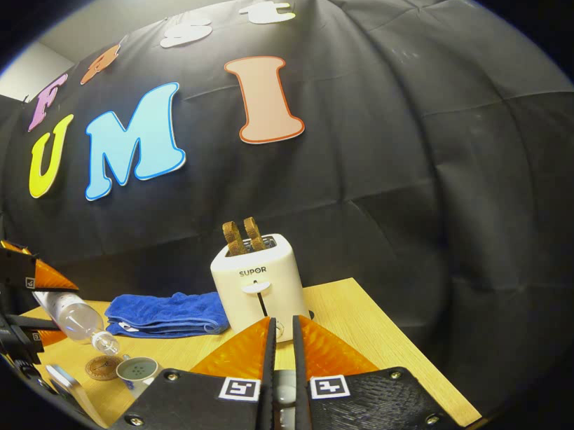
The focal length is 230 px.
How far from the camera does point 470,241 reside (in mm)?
313

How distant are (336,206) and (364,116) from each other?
10.60 inches

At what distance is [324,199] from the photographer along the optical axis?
1.736 feet

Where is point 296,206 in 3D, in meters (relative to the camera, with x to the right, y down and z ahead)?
(0.022, -0.023, 0.527)

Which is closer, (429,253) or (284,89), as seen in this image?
(429,253)

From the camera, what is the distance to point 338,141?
51.7 cm

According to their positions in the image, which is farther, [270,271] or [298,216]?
[298,216]

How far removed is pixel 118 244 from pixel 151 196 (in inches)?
7.28

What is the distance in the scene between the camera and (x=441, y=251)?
0.399 metres

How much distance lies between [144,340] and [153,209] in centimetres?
34.6

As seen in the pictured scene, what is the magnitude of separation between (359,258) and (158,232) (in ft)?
1.644

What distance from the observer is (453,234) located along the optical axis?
360 mm

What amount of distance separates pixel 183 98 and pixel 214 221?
39.1 cm

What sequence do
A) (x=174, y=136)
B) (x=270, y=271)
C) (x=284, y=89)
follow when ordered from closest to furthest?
(x=270, y=271)
(x=174, y=136)
(x=284, y=89)

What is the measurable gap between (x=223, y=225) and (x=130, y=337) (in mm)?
345

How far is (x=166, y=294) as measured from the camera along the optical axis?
49.9 cm

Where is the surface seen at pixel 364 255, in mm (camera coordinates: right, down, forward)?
(187, 110, 512)

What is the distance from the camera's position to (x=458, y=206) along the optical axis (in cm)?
33.9

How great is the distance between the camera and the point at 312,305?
409 millimetres

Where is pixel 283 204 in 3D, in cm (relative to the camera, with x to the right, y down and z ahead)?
(-0.8, -2.7, 52.4)

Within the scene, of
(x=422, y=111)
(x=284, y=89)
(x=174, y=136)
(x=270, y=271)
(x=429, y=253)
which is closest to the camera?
(x=270, y=271)

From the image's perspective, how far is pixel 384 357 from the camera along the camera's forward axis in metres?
0.206

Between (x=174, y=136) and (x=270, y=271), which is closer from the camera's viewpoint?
(x=270, y=271)
